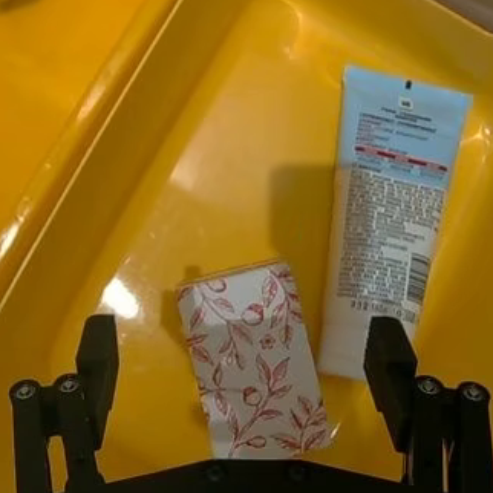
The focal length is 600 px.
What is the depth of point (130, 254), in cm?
34.7
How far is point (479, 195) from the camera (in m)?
0.351
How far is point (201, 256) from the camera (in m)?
0.351
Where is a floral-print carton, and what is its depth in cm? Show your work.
Pixel: (251, 363)
Endpoints: (196, 380), (311, 352)
Size in pixels = √((311 - 196)² + (380 - 352)²) = 118 px
Actual size ≈ 6.3 cm
Distance = focal length · actual size / size in pixels = 600 · 6.3 / 118 = 32.0 cm
